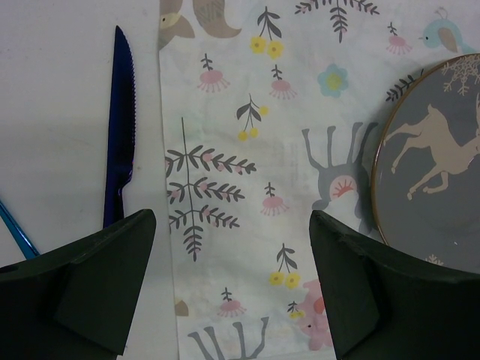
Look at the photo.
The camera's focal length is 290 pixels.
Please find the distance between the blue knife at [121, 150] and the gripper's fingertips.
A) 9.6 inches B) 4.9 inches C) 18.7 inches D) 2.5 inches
B

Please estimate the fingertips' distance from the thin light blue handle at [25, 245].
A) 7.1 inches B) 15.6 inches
A

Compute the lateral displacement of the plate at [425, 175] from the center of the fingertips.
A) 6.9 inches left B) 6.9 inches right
B

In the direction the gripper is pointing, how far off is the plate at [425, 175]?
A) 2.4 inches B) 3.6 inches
B

